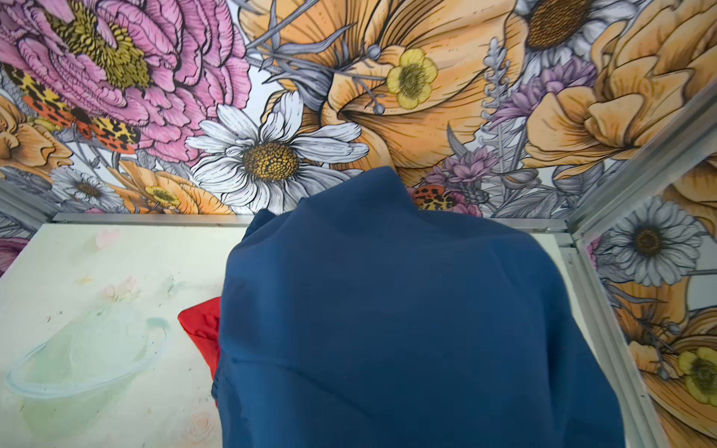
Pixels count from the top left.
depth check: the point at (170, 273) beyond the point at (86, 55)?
yes
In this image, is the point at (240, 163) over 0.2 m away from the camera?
yes
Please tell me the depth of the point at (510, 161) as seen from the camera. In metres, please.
about 0.390 m
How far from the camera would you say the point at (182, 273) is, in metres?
about 0.487 m
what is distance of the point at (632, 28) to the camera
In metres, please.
about 0.248 m
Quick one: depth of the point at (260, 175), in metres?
about 0.462 m
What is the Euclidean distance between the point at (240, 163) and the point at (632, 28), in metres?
about 0.515 m
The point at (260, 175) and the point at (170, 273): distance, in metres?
about 0.254 m
